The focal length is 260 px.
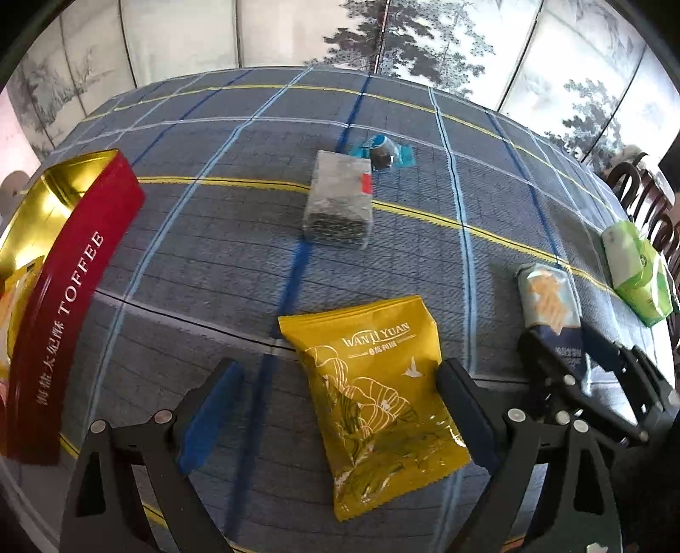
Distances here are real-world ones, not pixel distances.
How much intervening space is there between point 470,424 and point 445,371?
0.03 metres

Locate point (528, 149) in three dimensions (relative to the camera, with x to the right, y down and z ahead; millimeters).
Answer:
(291, -215, 281)

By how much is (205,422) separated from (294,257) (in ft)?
0.33

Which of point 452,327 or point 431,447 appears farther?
point 452,327

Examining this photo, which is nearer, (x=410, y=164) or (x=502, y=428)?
(x=502, y=428)

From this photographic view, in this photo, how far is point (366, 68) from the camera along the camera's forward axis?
2.048 feet

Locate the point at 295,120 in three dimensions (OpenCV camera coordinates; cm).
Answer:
(-4.4, -17.1, 22.3)

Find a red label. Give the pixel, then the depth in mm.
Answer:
(366, 183), 143 mm

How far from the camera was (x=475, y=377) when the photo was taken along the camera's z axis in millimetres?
123

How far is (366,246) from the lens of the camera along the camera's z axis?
152 mm

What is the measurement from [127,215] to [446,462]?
251 millimetres

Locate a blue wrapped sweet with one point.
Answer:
(383, 151)

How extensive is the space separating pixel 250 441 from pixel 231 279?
85 millimetres

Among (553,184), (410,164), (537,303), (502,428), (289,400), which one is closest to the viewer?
(502,428)

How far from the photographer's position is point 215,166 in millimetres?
181

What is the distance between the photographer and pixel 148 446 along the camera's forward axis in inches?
2.00

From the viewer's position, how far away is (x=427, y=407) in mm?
100

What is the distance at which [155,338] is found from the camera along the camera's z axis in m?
0.12

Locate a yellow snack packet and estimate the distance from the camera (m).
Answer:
(374, 391), 0.101 m

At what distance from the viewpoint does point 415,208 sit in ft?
0.58
